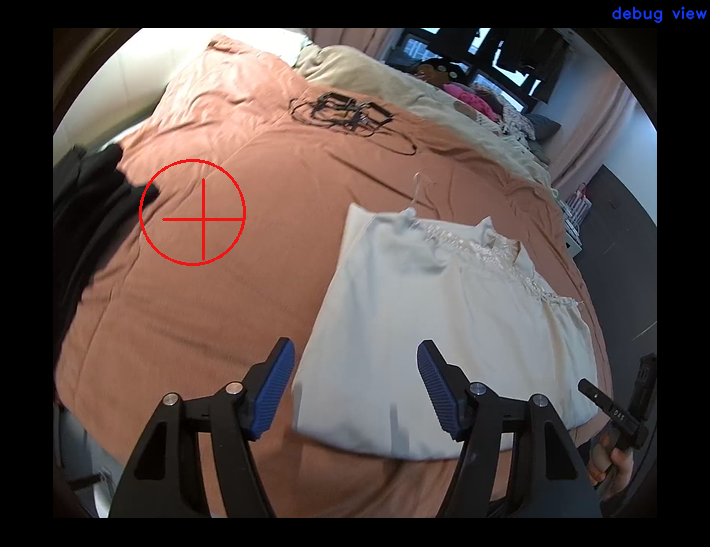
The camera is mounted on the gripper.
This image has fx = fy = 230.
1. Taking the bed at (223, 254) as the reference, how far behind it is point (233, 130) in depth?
16.6 cm
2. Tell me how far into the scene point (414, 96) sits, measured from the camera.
76.9 cm
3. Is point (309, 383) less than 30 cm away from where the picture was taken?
yes
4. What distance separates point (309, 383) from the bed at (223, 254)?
16.3 cm
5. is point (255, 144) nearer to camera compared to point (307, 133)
yes
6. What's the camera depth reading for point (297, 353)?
19.5 cm
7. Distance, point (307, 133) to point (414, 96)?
69.5 cm
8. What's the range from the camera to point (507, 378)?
23.9 cm
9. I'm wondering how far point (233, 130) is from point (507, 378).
68.4 cm
